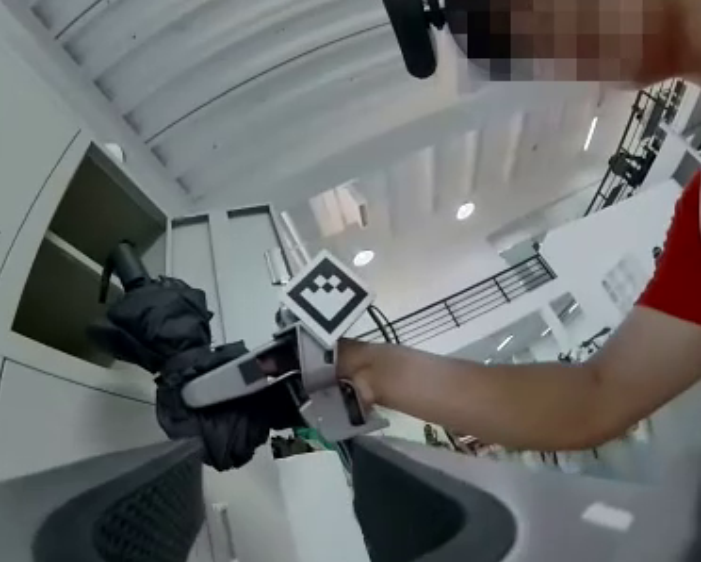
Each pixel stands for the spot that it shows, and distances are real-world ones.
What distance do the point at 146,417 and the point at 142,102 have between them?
161.8 cm

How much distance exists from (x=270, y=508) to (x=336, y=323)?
502 mm

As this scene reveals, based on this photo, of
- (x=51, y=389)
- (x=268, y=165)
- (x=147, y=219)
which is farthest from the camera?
(x=268, y=165)

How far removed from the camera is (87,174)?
39.5 cm

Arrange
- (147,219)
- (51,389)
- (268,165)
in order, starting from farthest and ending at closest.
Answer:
(268,165)
(147,219)
(51,389)

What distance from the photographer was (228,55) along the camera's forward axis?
3.834ft

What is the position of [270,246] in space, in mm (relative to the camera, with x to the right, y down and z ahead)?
(-169, -77, 592)

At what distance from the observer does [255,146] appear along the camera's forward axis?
1599mm

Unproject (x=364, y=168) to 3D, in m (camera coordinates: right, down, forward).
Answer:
(0.116, -0.795, 1.999)

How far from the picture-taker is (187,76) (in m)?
1.14

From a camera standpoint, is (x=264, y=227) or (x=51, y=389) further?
(x=264, y=227)

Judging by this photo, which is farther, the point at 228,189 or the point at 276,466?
the point at 228,189

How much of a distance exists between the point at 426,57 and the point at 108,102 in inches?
64.20

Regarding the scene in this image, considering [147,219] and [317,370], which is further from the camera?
[147,219]

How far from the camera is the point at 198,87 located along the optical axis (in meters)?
1.22

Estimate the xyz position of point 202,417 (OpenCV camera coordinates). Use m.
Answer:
(-0.125, 0.120, 0.207)

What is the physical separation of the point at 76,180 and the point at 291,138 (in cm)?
145.4

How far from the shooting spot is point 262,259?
56.6cm

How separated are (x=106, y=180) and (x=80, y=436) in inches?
19.74

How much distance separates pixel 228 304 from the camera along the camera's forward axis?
1.550 feet

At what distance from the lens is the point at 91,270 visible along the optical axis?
0.34 metres

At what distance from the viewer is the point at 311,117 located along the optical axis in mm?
1624

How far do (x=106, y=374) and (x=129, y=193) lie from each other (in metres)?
0.42
